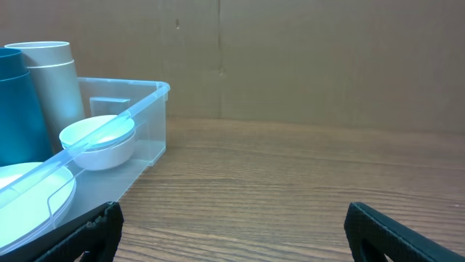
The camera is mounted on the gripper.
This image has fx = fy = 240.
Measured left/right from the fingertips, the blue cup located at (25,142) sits 0.328 metres to the left.
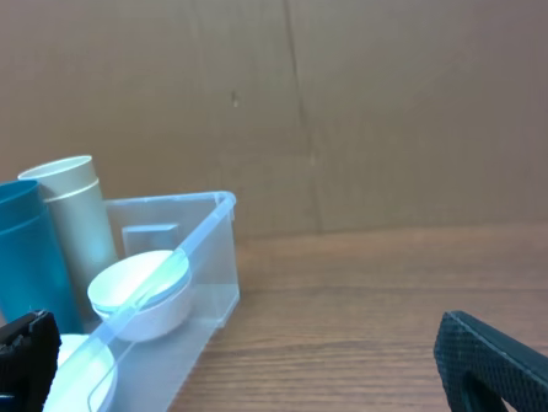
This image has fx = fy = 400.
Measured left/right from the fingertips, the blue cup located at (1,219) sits 0.242 metres to the left.
